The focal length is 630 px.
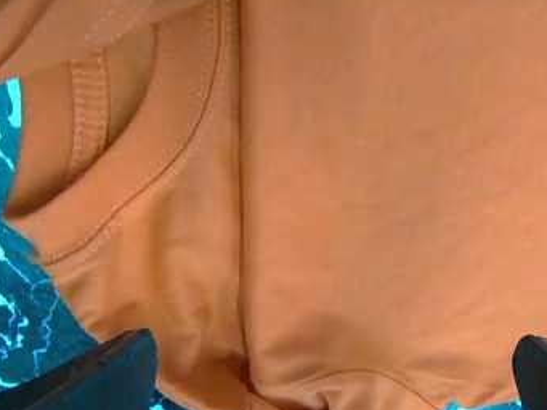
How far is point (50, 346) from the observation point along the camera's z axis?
27.9 cm

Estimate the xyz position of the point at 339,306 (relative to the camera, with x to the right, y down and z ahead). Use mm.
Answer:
(29, 45, 269)

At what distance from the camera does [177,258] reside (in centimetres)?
25.1

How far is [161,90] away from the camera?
0.222 metres

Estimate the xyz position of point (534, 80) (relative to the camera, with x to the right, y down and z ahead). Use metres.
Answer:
(0.099, -0.047, 0.233)

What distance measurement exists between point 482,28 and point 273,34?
75mm

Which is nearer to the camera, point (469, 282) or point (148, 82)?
point (148, 82)

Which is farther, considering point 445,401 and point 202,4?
point 445,401

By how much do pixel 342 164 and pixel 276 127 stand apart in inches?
1.19

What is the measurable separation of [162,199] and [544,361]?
0.508 ft

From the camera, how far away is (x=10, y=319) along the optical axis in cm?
27.1

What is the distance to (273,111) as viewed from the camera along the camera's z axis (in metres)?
0.227

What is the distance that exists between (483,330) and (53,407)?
23.3 centimetres

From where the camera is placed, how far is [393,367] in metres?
0.290

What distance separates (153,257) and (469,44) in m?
0.143

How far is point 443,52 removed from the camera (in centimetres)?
22.5

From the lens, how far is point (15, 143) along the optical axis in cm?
23.5

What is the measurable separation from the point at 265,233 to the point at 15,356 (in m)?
0.127

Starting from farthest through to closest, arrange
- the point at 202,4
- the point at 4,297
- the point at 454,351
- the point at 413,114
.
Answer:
the point at 454,351 > the point at 4,297 > the point at 413,114 > the point at 202,4

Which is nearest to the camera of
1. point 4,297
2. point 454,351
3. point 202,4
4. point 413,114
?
point 202,4

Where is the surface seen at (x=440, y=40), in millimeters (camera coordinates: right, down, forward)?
(59, -58, 223)

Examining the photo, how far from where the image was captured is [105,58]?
218 mm

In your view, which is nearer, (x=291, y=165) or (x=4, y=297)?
(x=291, y=165)
